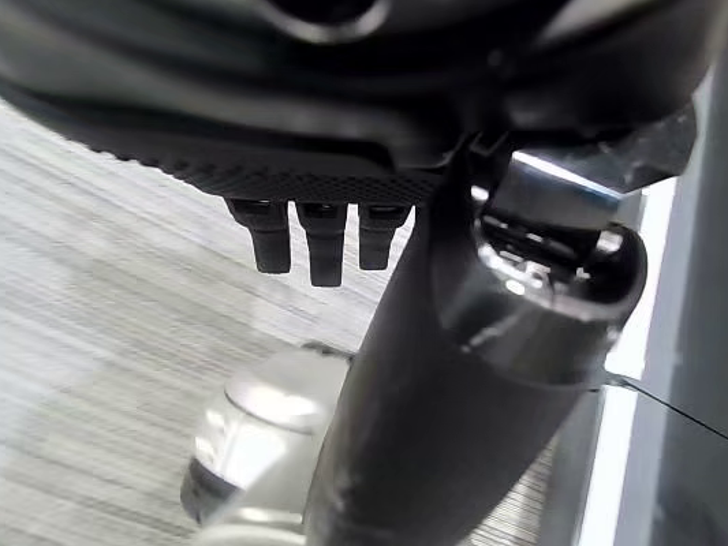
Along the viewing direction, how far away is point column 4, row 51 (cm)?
5.0cm

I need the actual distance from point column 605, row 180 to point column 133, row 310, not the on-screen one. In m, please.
0.578m

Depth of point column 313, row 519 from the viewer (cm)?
15.6cm

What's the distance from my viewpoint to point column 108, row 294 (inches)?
20.8in

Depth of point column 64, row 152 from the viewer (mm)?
540mm

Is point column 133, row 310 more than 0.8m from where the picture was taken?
nope

